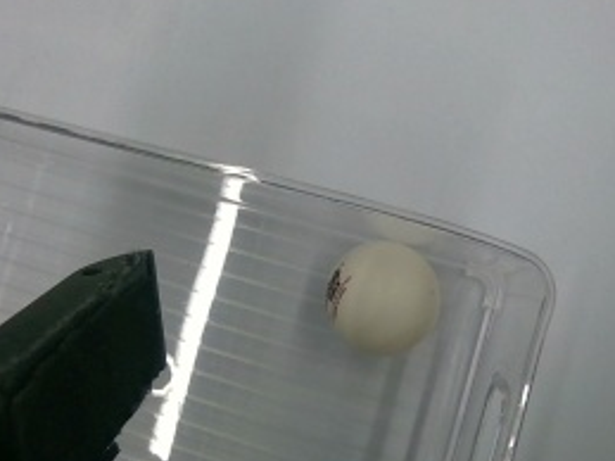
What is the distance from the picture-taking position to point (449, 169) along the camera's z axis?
0.690 ft

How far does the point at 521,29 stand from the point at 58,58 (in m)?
0.207

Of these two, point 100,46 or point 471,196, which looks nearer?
point 471,196

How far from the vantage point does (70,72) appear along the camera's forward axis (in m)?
0.249

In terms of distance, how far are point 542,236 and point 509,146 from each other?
40 millimetres

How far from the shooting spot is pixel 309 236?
0.220 metres

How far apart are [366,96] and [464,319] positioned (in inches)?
4.04

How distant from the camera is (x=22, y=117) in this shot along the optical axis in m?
0.251

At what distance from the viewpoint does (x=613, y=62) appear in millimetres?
200

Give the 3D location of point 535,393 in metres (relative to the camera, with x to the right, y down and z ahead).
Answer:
(0.092, 0.066, 0.197)

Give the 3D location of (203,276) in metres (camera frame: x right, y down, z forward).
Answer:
(-0.044, 0.020, 0.228)

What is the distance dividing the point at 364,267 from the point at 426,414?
76mm

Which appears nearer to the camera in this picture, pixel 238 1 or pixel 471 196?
pixel 471 196

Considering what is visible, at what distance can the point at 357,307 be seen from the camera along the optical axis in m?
0.171

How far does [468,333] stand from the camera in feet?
0.669

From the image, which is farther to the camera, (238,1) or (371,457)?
(238,1)

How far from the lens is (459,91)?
21.2 cm
